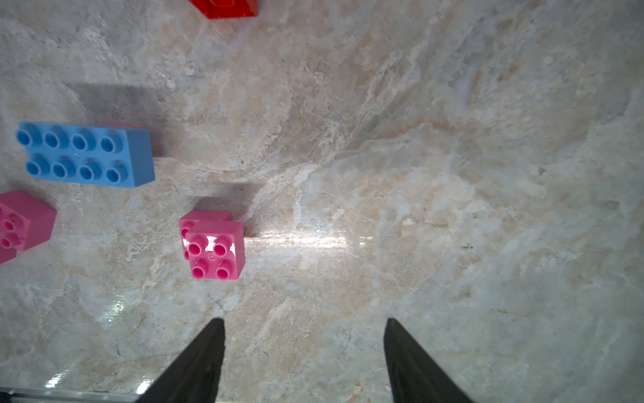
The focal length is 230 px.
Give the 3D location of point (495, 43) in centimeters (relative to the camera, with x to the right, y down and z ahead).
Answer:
(11.4, -9.0, 13.8)

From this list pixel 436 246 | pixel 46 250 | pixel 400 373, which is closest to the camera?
pixel 400 373

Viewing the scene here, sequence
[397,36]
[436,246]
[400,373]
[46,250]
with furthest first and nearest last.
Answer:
[46,250]
[436,246]
[397,36]
[400,373]

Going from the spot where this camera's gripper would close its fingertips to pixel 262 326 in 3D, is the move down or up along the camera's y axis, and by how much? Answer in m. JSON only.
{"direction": "down", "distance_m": 0.058}

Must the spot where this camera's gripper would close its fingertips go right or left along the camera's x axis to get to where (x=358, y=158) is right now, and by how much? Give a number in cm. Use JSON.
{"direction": "right", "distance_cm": 3.5}

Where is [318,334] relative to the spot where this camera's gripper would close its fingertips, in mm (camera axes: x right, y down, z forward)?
(9, 65, 116)

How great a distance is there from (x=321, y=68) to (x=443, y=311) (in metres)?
0.207

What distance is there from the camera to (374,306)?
0.651 ft

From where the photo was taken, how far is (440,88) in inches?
5.76

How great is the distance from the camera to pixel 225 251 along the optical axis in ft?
0.472

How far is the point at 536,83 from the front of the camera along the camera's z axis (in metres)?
0.143

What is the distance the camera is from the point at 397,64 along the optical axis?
144mm

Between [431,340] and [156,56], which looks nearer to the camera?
[156,56]

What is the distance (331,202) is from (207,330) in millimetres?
113

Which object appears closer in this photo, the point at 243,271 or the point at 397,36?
the point at 397,36

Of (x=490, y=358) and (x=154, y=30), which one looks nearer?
(x=154, y=30)

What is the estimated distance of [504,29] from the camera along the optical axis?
0.135m

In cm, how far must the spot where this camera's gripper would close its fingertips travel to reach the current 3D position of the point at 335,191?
9.6

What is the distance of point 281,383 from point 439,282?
18.1 centimetres

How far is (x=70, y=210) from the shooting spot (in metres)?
0.187

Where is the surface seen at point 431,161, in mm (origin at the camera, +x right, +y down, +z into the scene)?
(87, -27, 160)

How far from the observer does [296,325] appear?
209 mm

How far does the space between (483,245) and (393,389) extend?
5.61 inches

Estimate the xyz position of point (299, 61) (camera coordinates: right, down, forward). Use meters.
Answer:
(-0.006, -0.085, 0.146)

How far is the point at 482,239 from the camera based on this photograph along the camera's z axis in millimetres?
175

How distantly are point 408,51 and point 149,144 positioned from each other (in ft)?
0.570

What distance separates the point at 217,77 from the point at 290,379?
26.2 centimetres
